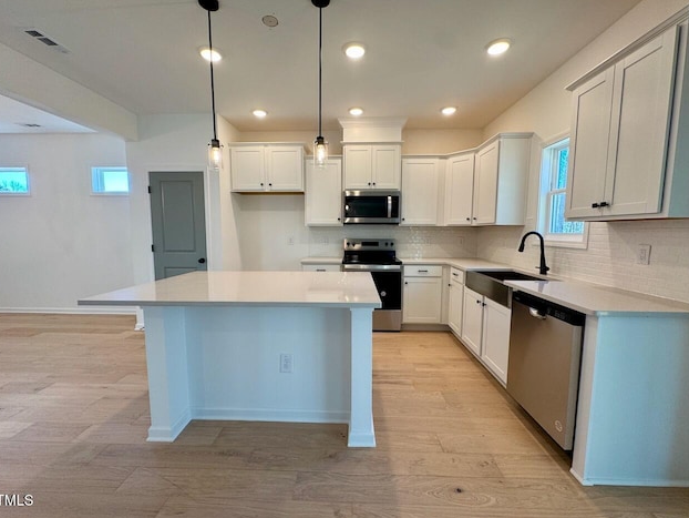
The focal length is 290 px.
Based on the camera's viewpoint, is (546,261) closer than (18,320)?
Yes

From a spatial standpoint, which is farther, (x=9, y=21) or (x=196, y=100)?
(x=196, y=100)

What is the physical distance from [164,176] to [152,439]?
9.89 feet

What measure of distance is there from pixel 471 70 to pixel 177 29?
238 cm

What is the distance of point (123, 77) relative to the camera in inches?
109

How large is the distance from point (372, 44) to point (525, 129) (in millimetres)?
1889

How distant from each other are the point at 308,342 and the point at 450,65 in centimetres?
258

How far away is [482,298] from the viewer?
270 centimetres

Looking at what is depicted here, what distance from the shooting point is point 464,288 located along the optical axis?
3.11m

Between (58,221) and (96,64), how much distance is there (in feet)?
9.92

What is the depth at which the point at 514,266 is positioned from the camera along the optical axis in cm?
313

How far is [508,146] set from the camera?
9.74 ft

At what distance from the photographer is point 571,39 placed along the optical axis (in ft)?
6.97

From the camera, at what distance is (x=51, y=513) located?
1351 mm

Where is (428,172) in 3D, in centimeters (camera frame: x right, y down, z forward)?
(111, -115, 382)

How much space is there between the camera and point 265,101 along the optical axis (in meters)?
3.23

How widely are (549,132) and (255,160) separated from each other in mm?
3296

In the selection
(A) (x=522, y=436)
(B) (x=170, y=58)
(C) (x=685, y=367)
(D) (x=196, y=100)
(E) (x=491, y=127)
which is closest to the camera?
(C) (x=685, y=367)

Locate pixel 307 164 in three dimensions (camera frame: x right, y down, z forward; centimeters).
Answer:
(-49, -126, 386)

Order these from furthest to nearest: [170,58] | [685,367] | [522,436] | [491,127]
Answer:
[491,127], [170,58], [522,436], [685,367]

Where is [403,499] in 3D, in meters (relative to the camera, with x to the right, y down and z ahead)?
(0.29, 1.18, 1.42)

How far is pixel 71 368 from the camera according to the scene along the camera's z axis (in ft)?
9.12

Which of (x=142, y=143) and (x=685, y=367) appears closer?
(x=685, y=367)
